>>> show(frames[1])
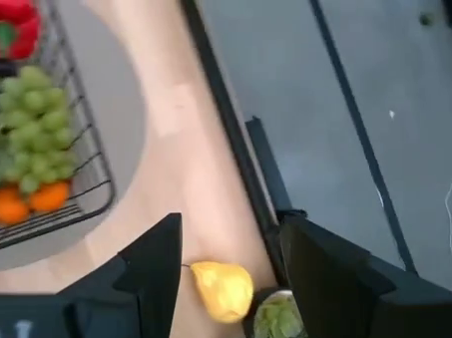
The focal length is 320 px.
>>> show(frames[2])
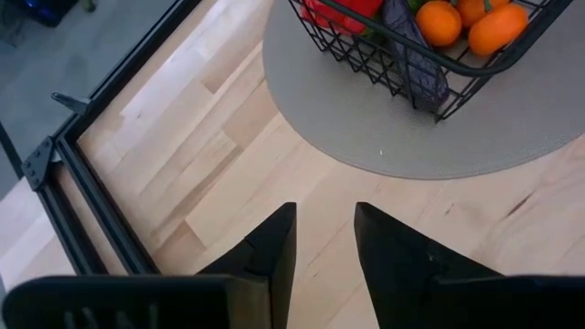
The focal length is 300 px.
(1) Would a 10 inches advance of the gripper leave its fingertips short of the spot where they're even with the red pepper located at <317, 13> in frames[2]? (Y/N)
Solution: N
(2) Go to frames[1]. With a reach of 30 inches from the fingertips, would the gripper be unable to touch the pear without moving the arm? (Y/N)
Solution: N
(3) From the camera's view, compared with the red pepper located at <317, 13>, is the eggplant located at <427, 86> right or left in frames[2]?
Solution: right
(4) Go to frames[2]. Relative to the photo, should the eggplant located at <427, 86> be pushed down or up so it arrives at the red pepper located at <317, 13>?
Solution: up
